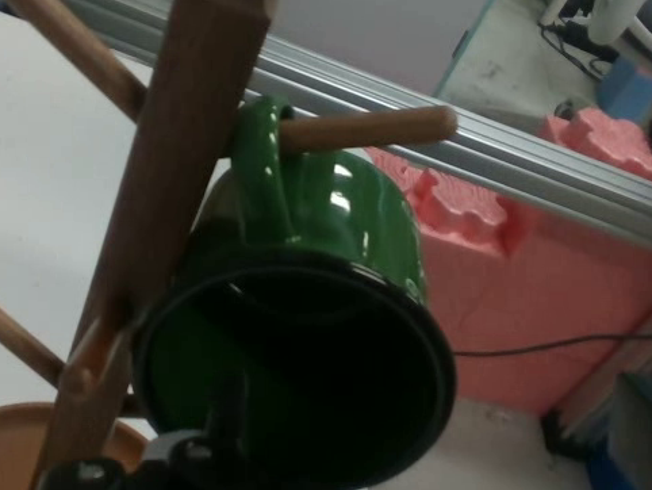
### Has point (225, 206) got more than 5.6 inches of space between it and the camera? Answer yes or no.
Yes.

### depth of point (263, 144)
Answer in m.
0.206 metres.

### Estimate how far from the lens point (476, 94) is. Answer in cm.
244.7 centimetres.

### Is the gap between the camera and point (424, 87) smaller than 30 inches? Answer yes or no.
No.

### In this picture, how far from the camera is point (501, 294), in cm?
128.0 centimetres.

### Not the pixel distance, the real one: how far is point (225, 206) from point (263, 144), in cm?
3.5 centimetres.

